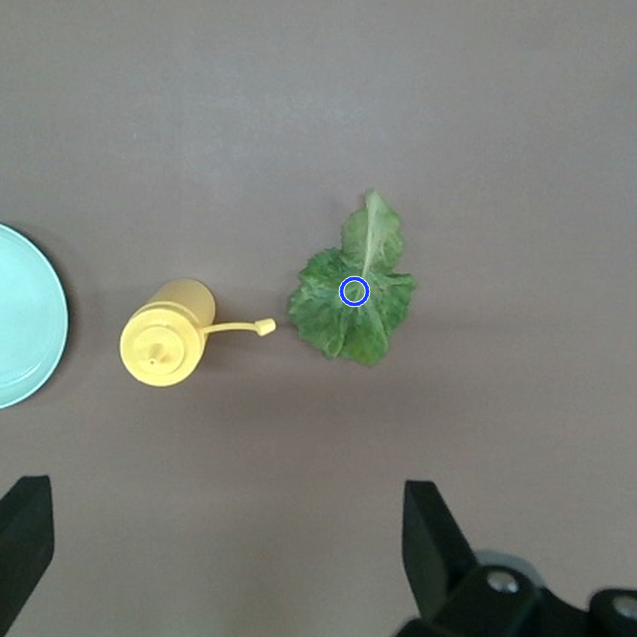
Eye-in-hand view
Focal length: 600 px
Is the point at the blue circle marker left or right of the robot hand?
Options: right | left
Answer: right
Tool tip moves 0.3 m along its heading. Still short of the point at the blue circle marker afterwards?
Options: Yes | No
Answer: Yes
